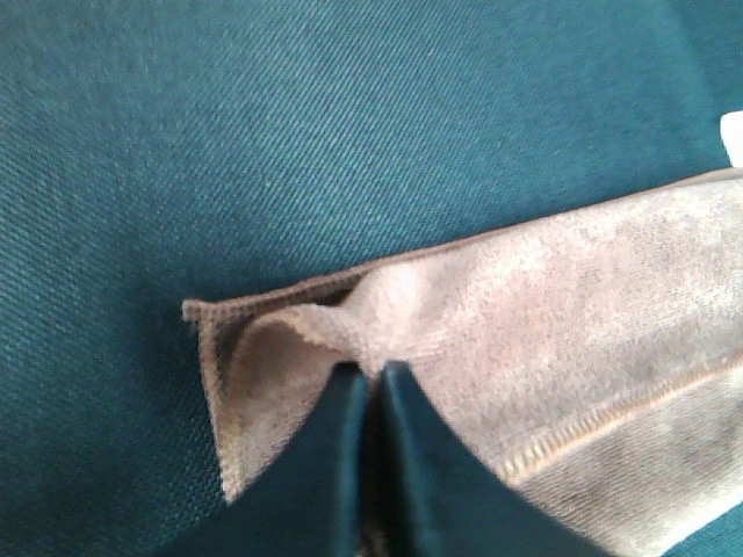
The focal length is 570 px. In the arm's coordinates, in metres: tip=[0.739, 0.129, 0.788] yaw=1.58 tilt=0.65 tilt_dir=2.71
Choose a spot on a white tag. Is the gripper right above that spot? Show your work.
White tag: pixel (734, 137)
Going straight down, the gripper lands at: (303, 394)
Error right in the picture ≈ 0.205 m
Error up in the picture ≈ 0.119 m
Picture right, in the arm's axes = (cos(yaw), sin(yaw)) = (cos(1.58), sin(1.58)) = (-0.009, 1.000)
Picture up, in the arm's axes = (-sin(yaw), cos(yaw)) = (-1.000, -0.009)
Move = error right × picture right + error up × picture up = 0.205 × (-0.009, 1.000) + 0.119 × (-1.000, -0.009) = (-0.121, 0.204) m
New position = tip + move = (0.739, 0.129) + (-0.121, 0.204) = (0.618, 0.333) m
Distance to move = √((-0.121)² + 0.204²) = 0.237 m
Lined up (within 0.02 m)? 0.237 ≥ 0.02, so no
